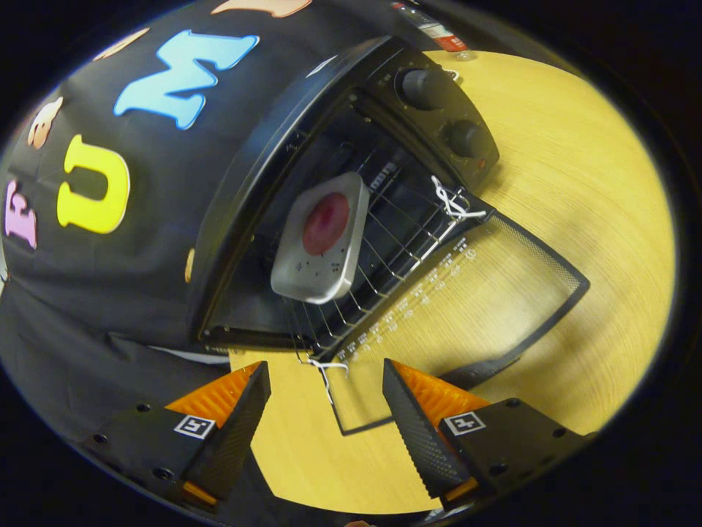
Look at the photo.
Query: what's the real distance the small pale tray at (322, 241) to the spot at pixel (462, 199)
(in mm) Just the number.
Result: 156
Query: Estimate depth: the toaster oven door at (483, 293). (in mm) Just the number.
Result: 183
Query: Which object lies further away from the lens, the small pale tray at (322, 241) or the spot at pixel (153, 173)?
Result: spot at pixel (153, 173)
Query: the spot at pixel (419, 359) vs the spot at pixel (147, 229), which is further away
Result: spot at pixel (147, 229)
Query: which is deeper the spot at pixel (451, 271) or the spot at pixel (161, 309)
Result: spot at pixel (161, 309)
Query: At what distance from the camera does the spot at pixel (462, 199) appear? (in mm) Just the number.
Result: 173
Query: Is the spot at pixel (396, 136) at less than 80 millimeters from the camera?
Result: no
